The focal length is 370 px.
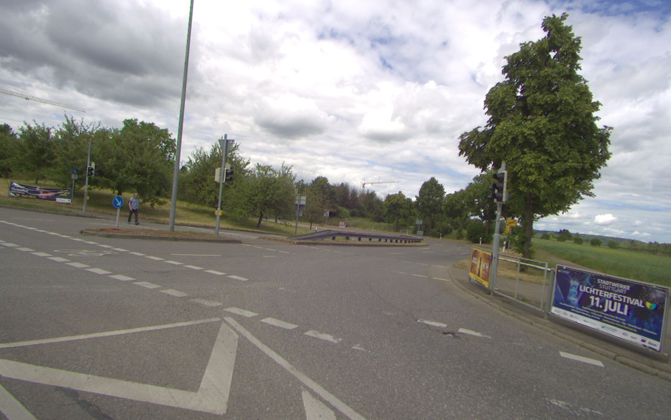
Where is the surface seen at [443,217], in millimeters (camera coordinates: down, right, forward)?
(1473, 21996, 76112)

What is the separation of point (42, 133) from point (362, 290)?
112ft

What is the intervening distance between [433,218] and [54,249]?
2968 inches

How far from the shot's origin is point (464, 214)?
2522 inches

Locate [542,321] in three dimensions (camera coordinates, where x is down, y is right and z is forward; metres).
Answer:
(2.05, 3.95, 7.11)

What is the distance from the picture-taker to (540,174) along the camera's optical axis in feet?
49.7

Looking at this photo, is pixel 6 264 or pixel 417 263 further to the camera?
pixel 417 263

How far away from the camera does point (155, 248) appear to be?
448 inches

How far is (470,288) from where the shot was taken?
10068 mm

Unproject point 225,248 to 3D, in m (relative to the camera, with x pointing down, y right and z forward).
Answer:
(1.38, -4.11, 13.81)

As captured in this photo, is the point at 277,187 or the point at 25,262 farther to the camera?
the point at 277,187

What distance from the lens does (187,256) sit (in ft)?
34.6

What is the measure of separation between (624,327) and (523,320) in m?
1.60

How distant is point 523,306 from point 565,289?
1.86 meters

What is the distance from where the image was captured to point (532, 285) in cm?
1375

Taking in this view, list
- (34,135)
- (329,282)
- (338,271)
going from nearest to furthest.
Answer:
(329,282) < (338,271) < (34,135)

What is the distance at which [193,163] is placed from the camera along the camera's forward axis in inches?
1561

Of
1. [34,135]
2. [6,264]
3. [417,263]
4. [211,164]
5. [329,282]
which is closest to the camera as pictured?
[6,264]

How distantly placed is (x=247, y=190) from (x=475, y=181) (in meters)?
37.3

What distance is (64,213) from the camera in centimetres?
2156

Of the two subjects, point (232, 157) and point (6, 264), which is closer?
point (6, 264)

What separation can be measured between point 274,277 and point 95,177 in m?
25.4

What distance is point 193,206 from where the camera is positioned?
38374 mm
